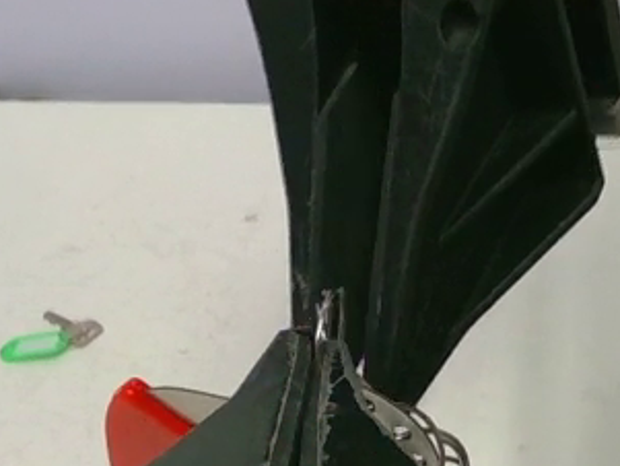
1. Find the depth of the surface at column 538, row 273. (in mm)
The camera is 540mm from the surface at column 538, row 273.
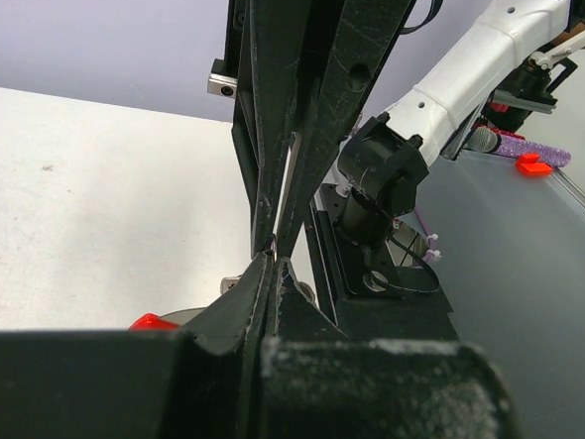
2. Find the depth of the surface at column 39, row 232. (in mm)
The camera is 390mm from the surface at column 39, row 232.
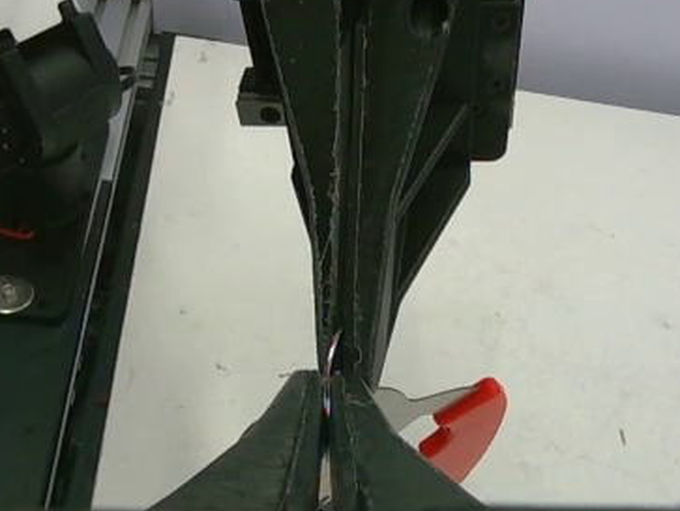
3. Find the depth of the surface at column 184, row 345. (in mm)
The camera is 483mm from the surface at column 184, row 345.
